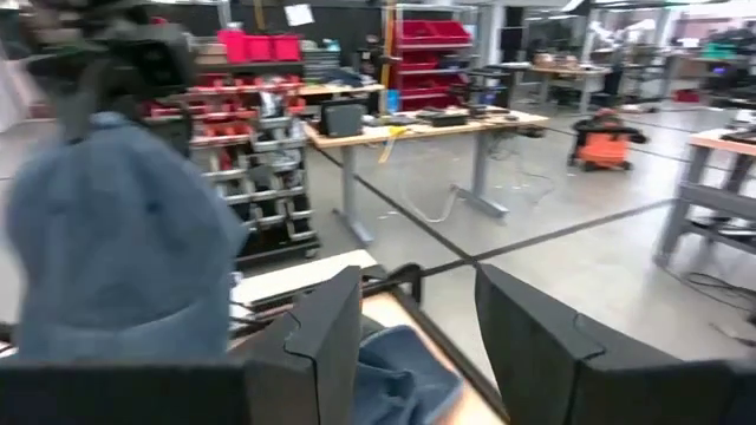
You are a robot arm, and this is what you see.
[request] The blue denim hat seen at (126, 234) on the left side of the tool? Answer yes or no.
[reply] Yes.
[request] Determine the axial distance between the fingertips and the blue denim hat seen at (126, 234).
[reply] Around 17.3 centimetres forward.
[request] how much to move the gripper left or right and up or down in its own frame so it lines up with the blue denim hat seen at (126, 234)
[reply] Move 20.6 centimetres left and 6.1 centimetres down.
